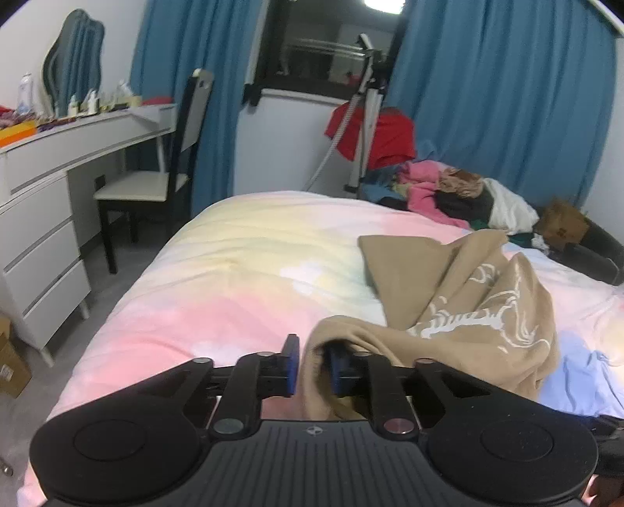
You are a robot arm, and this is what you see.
Report the depth value at the point at (508, 102). I need it in metres. 1.17 m
If I'm looking through this camera, how far away is the point at (148, 165) (metres)? 1.44 m
Tell me whether the point at (229, 187) is closer to the camera than the point at (223, 32). No
Seen from the camera, which is farther off, the point at (77, 186) or the point at (250, 90)? The point at (250, 90)
Find the real distance, not the image one, between the point at (508, 102) and the point at (229, 187). I need it in metres. 1.71 m
How far is the point at (115, 243) from me, looking through this camera (metres)? 1.37 m
